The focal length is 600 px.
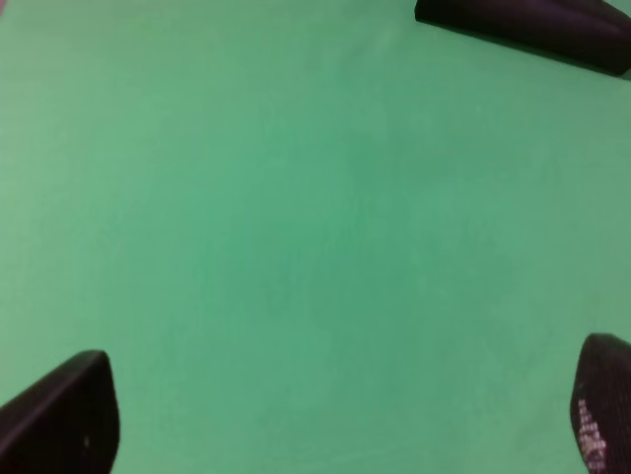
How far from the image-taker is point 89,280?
1.245 feet

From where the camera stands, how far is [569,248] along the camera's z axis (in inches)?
16.16

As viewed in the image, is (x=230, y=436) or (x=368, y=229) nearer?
(x=230, y=436)

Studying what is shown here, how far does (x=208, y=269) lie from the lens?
388mm

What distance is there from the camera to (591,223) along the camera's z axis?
422 mm

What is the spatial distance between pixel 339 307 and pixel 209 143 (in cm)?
16.0

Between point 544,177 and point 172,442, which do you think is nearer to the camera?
point 172,442

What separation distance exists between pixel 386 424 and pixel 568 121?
28.1 cm

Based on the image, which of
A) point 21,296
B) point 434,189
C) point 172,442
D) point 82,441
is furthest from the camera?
point 434,189

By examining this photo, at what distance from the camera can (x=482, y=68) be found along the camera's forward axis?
49.7 cm

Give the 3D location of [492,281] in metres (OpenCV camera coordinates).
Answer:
(0.117, 0.031, 0.394)

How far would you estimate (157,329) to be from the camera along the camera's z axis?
14.36 inches

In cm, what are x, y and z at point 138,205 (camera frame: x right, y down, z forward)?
(-12.0, -1.9, 41.0)

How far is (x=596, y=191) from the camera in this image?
0.437 metres

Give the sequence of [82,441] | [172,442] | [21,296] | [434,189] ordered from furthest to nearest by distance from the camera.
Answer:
[434,189] → [21,296] → [172,442] → [82,441]

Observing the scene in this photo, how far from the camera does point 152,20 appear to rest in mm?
508

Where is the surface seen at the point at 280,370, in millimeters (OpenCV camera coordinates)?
(-20, 81, 355)

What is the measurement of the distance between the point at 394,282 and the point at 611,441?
28.7 cm

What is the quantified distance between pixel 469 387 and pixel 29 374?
0.837ft

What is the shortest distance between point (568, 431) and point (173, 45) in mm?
400

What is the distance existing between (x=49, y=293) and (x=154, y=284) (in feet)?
0.205

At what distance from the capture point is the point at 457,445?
0.338 m

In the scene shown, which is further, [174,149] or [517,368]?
[174,149]
